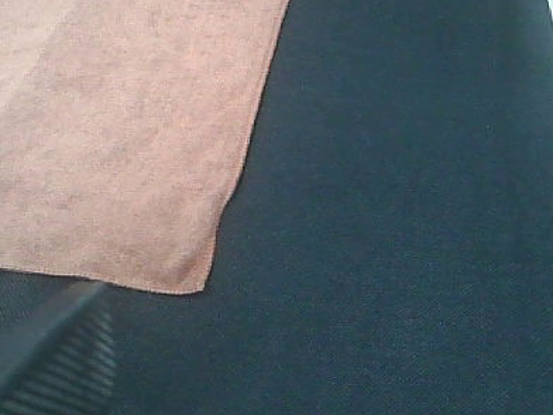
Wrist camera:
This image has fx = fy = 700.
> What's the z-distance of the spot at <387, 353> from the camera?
35.4 cm.
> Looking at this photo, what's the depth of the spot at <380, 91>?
44.5 cm.
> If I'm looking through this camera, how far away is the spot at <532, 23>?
46.7 cm.
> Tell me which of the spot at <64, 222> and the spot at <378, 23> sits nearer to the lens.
The spot at <64, 222>.
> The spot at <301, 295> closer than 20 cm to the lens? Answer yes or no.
No.
